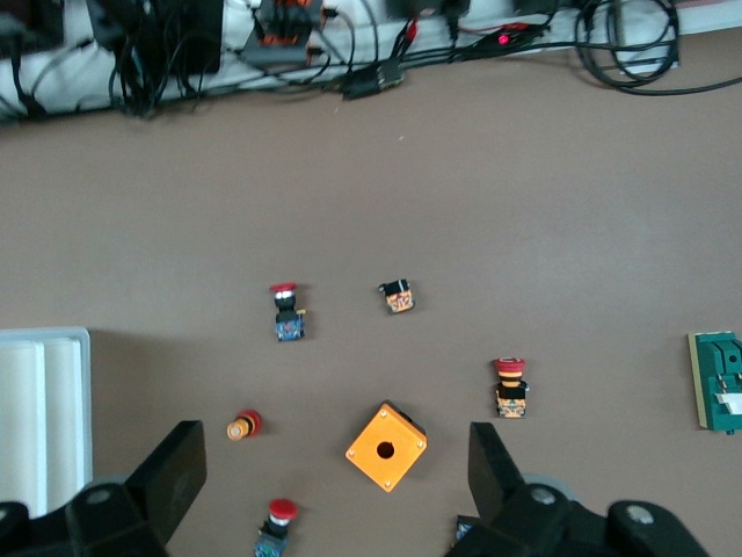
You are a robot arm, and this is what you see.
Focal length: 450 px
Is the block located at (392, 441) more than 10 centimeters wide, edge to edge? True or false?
false

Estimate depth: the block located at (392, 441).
55.5 centimeters

